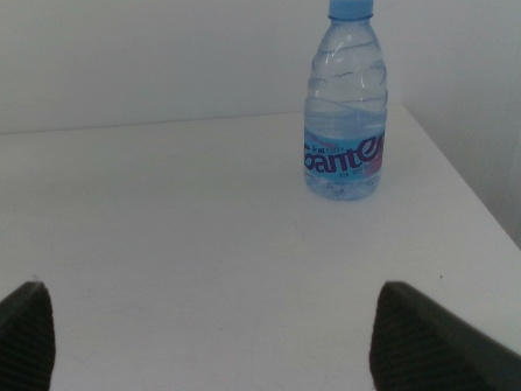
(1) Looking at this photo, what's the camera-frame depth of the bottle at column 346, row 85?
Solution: 40.3 cm.
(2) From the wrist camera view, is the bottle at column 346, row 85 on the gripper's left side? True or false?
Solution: False.
